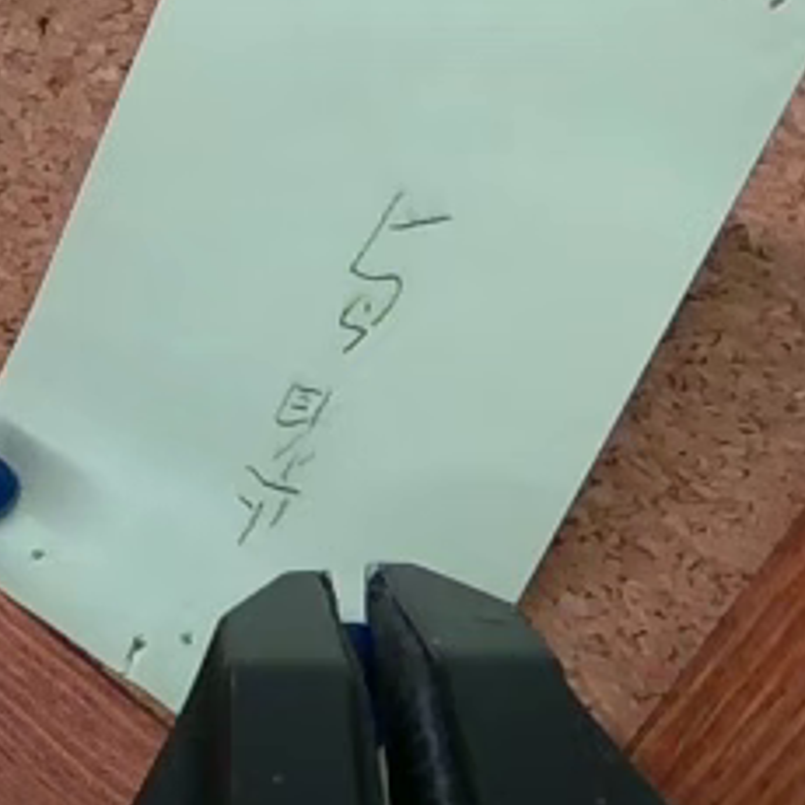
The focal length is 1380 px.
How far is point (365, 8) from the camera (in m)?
0.115
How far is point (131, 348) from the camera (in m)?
0.124
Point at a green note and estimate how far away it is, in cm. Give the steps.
Location: (460, 85)
Endpoints: (105, 134), (628, 395)
Size in the image = √((628 − 105)² + (395 − 134)²) = 585 px
Real size ≈ 5.1 cm
Distance = focal length × real size ÷ size in the image = 1380 × 5.1 ÷ 585 = 12.0 cm
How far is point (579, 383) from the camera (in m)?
0.112
